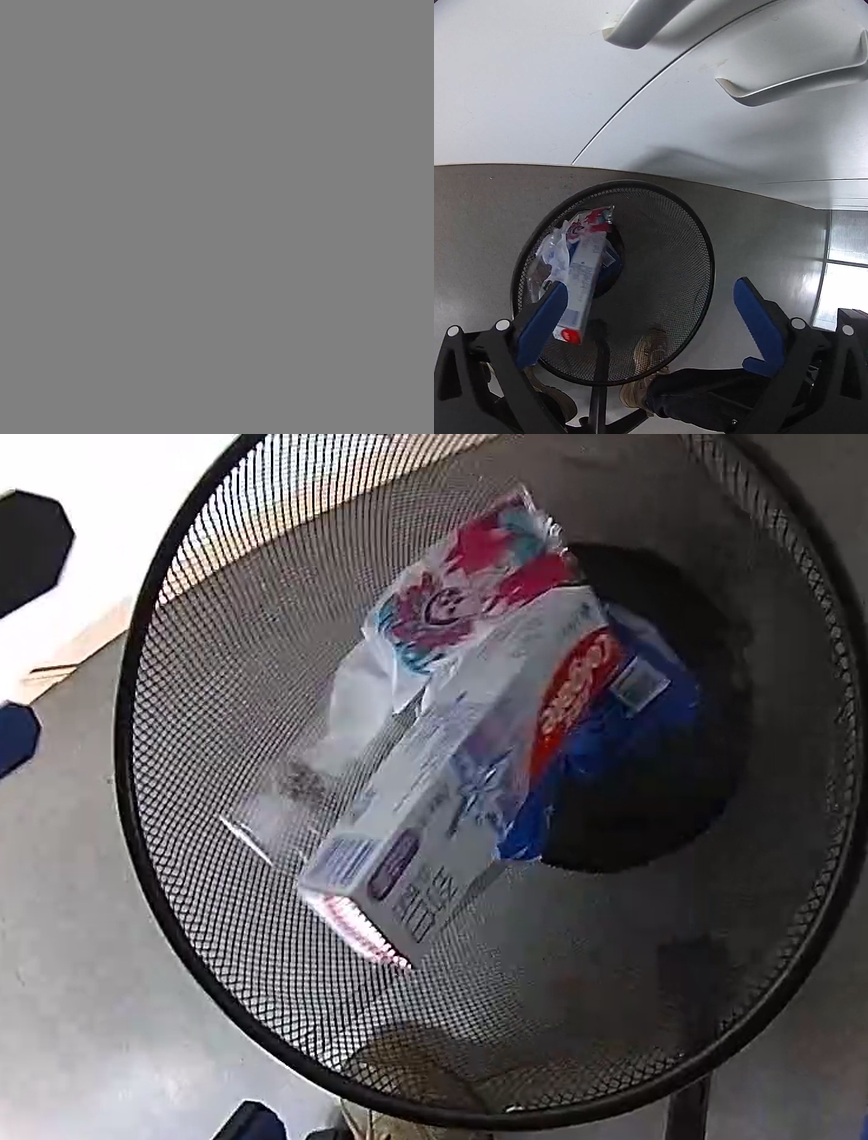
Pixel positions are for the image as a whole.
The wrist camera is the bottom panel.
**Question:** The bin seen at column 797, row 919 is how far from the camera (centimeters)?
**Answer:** I'd say 18.4cm.

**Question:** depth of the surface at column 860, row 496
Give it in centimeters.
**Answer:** About 36.0cm from the camera.

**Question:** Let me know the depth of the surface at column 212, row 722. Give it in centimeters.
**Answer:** Around 28.9cm.

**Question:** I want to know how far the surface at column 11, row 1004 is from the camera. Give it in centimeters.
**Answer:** About 77.5cm from the camera.

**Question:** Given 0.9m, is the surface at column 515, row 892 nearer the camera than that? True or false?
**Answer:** True.

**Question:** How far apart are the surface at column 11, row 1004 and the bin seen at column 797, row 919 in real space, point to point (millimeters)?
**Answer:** 897mm

